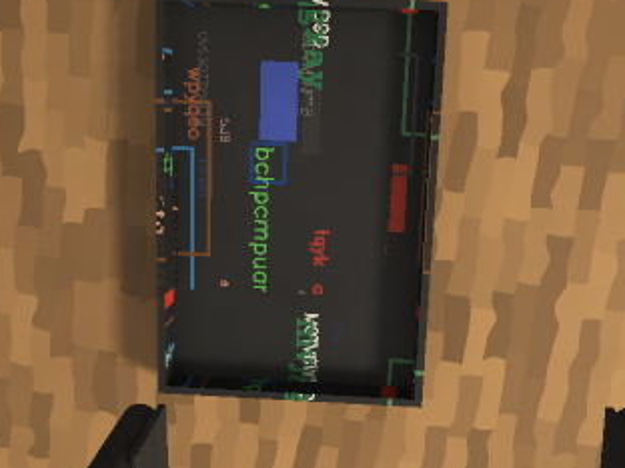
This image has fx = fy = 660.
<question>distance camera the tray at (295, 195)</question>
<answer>0.304 metres</answer>
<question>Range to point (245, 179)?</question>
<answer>0.305 metres</answer>
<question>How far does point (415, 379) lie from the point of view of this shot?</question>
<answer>0.304 metres</answer>
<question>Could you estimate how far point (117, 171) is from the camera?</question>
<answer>0.312 metres</answer>
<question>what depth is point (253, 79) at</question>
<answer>0.295 metres</answer>
